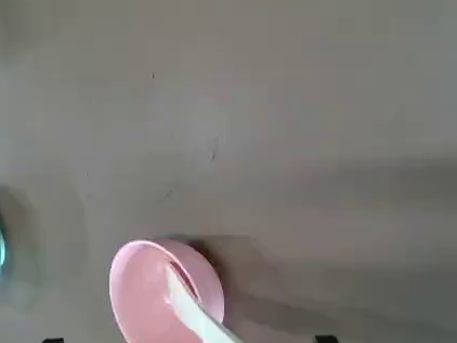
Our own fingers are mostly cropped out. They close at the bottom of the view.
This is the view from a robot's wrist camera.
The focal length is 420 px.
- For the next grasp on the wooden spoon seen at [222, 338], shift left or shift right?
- It's right for the wooden spoon seen at [222, 338].
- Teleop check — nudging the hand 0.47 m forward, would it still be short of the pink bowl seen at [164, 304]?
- no
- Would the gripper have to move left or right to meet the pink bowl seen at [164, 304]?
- Hmm, left.
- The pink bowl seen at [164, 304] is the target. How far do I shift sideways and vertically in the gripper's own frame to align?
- Aligning the claw with the pink bowl seen at [164, 304] in the gripper frame takes 0.044 m left and 0.086 m down.
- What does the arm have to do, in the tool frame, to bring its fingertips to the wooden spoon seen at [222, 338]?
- It's 0.012 m right, 0.054 m down and 0.113 m forward.
